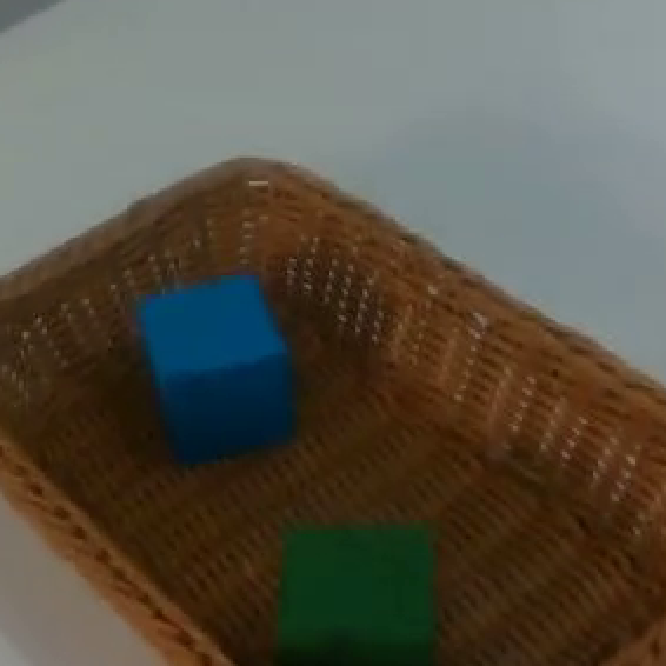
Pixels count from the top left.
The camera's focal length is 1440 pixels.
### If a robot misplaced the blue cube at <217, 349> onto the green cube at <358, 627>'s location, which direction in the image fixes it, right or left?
Left.

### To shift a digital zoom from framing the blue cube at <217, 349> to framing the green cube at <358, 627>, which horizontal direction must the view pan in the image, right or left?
Right.

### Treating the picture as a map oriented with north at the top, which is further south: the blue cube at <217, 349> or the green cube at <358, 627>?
The green cube.

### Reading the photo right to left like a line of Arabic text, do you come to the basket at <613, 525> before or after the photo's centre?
Before.

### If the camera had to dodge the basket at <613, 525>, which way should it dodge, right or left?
Left.

